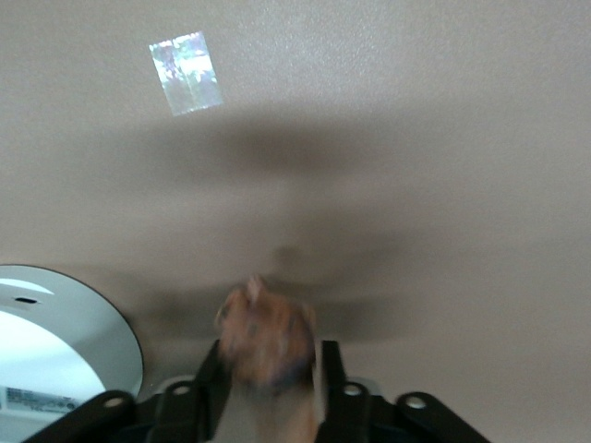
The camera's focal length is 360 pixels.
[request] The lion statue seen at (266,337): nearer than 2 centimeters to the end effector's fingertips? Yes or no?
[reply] no
